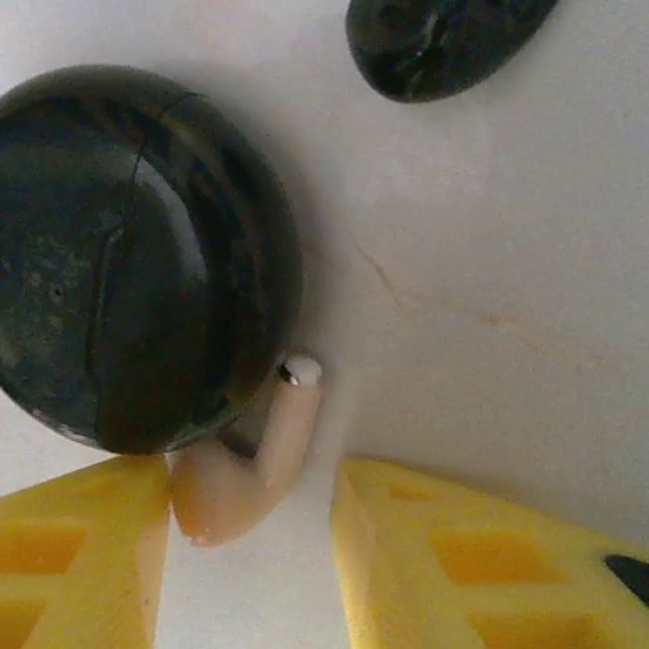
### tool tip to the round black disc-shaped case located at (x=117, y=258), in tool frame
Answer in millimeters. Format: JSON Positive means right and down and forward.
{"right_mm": -15, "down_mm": -39, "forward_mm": -6}

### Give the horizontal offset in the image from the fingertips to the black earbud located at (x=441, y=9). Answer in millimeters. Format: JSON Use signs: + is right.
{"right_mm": 17}

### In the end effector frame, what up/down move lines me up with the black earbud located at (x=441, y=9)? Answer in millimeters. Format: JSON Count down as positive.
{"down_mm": -65}

